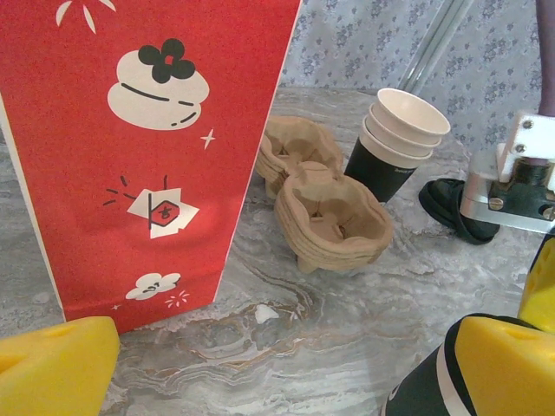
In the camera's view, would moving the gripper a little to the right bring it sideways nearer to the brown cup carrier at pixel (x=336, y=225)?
yes

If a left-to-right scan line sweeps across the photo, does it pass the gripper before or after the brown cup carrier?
before

